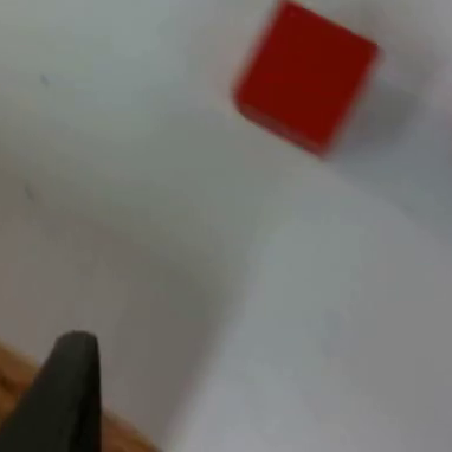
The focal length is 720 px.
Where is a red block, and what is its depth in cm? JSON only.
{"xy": [305, 75], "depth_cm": 31.9}
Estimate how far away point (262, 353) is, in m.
0.354
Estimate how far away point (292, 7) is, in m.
0.324
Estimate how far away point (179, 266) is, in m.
0.366
